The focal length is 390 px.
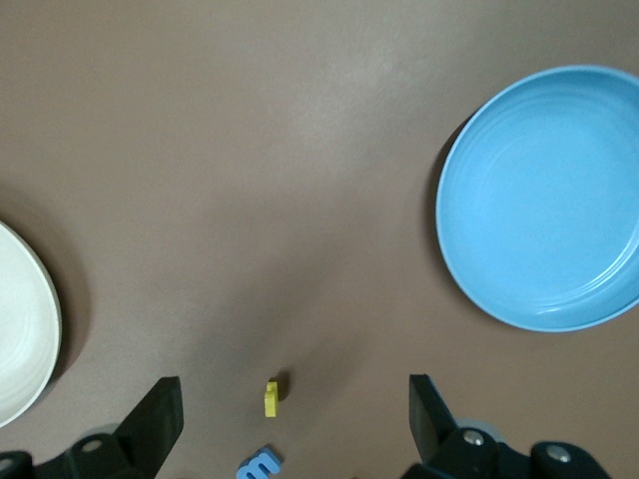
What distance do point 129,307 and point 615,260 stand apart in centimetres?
40.1

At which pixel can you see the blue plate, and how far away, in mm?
[543,195], 306 mm

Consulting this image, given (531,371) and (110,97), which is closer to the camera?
(110,97)

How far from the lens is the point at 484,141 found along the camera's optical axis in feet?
0.972

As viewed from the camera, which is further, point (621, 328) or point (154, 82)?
point (621, 328)

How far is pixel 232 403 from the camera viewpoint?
13.08 inches

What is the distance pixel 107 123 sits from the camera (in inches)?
11.57

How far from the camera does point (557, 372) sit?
13.15 inches

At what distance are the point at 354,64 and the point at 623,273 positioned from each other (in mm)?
272

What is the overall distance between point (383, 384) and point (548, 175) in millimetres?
219

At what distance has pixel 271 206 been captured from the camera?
0.306 metres

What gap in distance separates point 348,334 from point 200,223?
0.152 meters

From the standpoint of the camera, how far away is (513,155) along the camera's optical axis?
0.301 metres

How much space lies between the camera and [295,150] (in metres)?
0.300

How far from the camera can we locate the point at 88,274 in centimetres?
31.2

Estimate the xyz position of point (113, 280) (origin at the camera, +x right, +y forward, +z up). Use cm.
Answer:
(-17.0, 31.3, -3.3)

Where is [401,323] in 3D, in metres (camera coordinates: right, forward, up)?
(0.067, 0.324, -0.069)

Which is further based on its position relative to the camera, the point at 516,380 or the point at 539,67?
the point at 516,380
